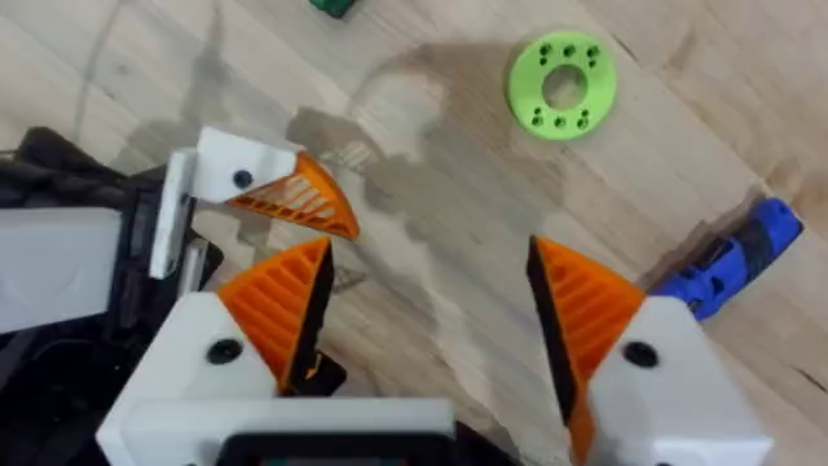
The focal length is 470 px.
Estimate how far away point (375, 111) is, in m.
0.422
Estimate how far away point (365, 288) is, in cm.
47.4
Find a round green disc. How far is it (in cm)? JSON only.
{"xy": [573, 49], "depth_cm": 38.6}
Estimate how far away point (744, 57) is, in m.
0.401
